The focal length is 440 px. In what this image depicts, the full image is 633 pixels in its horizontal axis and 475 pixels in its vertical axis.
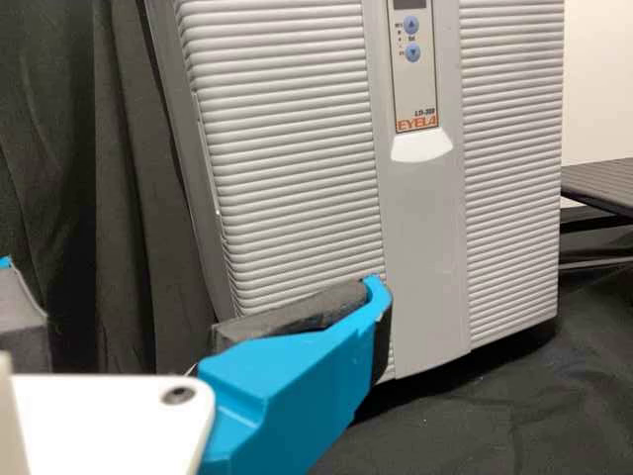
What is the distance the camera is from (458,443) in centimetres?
37.6

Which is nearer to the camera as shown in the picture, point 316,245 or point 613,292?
point 316,245

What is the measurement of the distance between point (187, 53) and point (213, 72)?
0.019 metres

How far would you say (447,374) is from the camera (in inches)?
17.67

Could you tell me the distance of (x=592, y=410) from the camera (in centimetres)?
38.1

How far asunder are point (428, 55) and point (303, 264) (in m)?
0.186

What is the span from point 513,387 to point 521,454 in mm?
75

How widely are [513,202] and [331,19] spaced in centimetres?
22.6

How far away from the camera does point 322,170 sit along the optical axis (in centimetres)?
33.0

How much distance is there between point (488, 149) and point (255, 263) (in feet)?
0.716

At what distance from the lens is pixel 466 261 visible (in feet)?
1.300

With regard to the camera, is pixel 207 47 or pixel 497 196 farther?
pixel 497 196

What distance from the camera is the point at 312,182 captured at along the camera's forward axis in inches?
12.94

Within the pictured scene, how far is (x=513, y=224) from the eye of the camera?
0.407m

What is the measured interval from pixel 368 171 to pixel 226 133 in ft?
0.362

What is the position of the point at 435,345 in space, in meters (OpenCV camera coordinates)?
(0.112, 0.102, 0.408)

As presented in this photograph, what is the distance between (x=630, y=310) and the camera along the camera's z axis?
486mm

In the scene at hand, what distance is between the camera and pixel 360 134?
33.4 cm

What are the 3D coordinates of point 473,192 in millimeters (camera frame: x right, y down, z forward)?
(137, -36, 383)

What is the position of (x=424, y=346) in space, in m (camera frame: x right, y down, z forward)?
(0.101, 0.102, 0.404)
